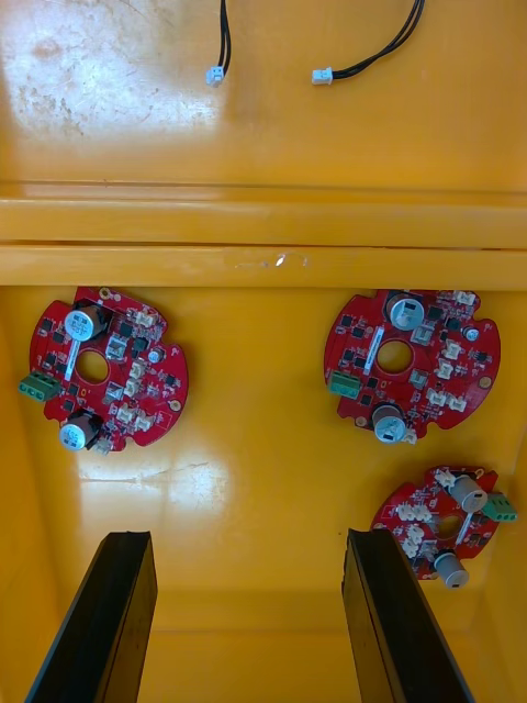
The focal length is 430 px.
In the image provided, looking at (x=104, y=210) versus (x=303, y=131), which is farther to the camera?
(x=303, y=131)

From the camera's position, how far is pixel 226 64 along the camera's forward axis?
19.2 centimetres

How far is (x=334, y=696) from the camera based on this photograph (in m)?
0.285

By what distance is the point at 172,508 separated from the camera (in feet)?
0.906

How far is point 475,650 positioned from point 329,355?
0.254m

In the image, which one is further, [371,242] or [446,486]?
[446,486]

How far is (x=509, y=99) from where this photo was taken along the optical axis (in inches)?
7.80

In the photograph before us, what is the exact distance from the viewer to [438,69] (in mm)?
194

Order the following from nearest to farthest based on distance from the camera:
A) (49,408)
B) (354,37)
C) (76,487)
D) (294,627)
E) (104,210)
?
1. (104,210)
2. (354,37)
3. (49,408)
4. (76,487)
5. (294,627)

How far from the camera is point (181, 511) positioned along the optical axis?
0.277 metres

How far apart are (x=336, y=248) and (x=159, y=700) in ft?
1.056

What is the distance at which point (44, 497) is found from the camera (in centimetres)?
27.4

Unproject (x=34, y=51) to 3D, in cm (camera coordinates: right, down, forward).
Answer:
(-9.8, -13.0, 19.1)

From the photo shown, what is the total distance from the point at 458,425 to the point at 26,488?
26.3 centimetres

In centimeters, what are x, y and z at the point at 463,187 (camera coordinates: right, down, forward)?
(10.4, -7.6, 21.1)

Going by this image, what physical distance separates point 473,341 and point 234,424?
0.139 metres

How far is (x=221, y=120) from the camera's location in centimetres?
20.1

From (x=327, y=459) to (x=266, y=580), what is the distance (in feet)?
0.348

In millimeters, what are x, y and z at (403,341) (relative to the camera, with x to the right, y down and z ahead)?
(80, 0, 230)

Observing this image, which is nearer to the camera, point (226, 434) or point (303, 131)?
point (303, 131)

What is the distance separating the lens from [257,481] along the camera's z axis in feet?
0.881

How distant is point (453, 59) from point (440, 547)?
0.277 metres

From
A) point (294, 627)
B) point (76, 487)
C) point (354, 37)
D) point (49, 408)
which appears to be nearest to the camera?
point (354, 37)
